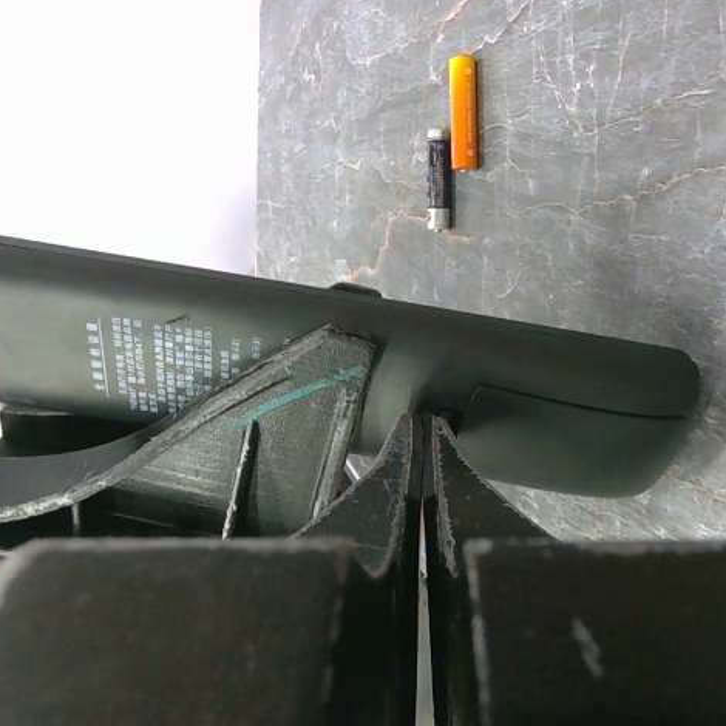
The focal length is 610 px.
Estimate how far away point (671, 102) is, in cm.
16.3
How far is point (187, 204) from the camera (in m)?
0.58
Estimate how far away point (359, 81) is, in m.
0.33
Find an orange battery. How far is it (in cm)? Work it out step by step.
Location: (465, 153)
Edge pixels: (462, 54), (465, 169)
Span in pixels = √((465 − 462)² + (169 − 54)²) = 115 px
Real span ≈ 4.3 cm
Distance from the camera = focal length × real span ÷ span in pixels = 610 × 4.3 ÷ 115 = 22.8 cm
